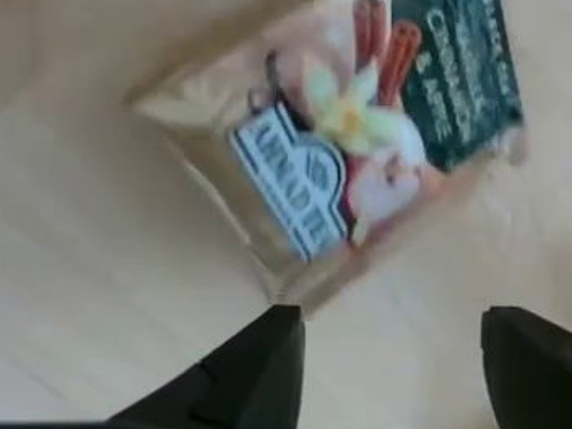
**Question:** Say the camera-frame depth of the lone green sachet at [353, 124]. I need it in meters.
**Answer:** 0.12 m

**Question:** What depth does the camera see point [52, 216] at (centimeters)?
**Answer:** 11 cm

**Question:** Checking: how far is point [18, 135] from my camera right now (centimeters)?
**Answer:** 10 cm

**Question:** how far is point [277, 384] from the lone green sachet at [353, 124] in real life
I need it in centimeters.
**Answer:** 7 cm

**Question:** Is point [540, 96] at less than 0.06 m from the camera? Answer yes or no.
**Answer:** no

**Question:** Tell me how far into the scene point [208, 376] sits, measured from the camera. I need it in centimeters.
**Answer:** 7 cm

